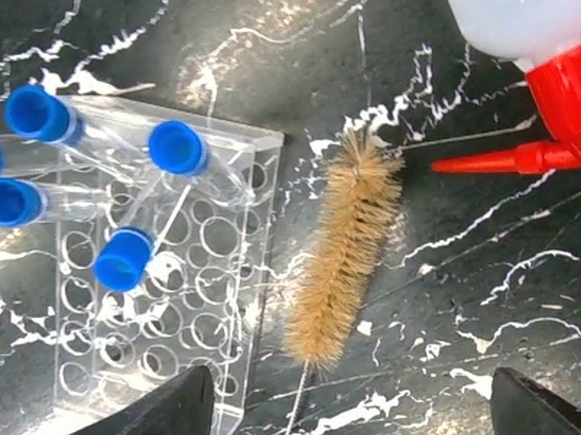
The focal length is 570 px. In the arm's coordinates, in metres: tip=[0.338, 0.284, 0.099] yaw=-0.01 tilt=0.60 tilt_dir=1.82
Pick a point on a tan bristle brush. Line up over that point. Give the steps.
Tan bristle brush: pixel (362, 185)
Going straight down, the gripper lands at: (390, 290)
Offset right in the picture ≈ -0.008 m
Offset up in the picture ≈ 0.044 m
Picture right, in the arm's axes = (cos(yaw), sin(yaw)) = (cos(-0.01), sin(-0.01)) = (1.000, -0.010)
Picture up, in the arm's axes = (-sin(yaw), cos(yaw)) = (0.010, 1.000)
Move = offset right * picture right + offset up * picture up = -0.008 * (1.000, -0.010) + 0.044 * (0.010, 1.000) = (-0.008, 0.044) m
Target = tip + move = (0.338, 0.284) + (-0.008, 0.044) = (0.330, 0.328) m
Distance to move = sqrt((-0.008)^2 + 0.044^2) = 0.045 m
Already lined up (within 0.02 m)? 0.045 >= 0.02, so no
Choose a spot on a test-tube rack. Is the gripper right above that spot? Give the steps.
Test-tube rack: pixel (195, 308)
Going straight down, the gripper lands at: (390, 290)
Offset right in the picture ≈ -0.086 m
Offset up in the picture ≈ -0.011 m
Picture right, in the arm's axes = (cos(yaw), sin(yaw)) = (cos(-0.01), sin(-0.01)) = (1.000, -0.010)
Picture up, in the arm's axes = (-sin(yaw), cos(yaw)) = (0.010, 1.000)
Move = offset right * picture right + offset up * picture up = -0.086 * (1.000, -0.010) + (-0.011) * (0.010, 1.000) = (-0.086, -0.010) m
Target = tip + move = (0.338, 0.284) + (-0.086, -0.010) = (0.252, 0.274) m
Distance to move = sqrt((-0.086)^2 + (-0.010)^2) = 0.087 m
Lined up (within 0.02 m)? 0.087 >= 0.02, so no
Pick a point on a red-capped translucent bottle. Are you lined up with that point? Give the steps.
Red-capped translucent bottle: pixel (545, 9)
Going straight down, the gripper lands at: (390, 290)
Offset right in the picture ≈ 0.047 m
Offset up in the picture ≈ 0.093 m
Picture right, in the arm's axes = (cos(yaw), sin(yaw)) = (cos(-0.01), sin(-0.01)) = (1.000, -0.010)
Picture up, in the arm's axes = (-sin(yaw), cos(yaw)) = (0.010, 1.000)
Move = offset right * picture right + offset up * picture up = 0.047 * (1.000, -0.010) + 0.093 * (0.010, 1.000) = (0.048, 0.093) m
Target = tip + move = (0.338, 0.284) + (0.048, 0.093) = (0.386, 0.377) m
Distance to move = sqrt(0.048^2 + 0.093^2) = 0.105 m
Lined up (within 0.02 m)? 0.105 >= 0.02, so no
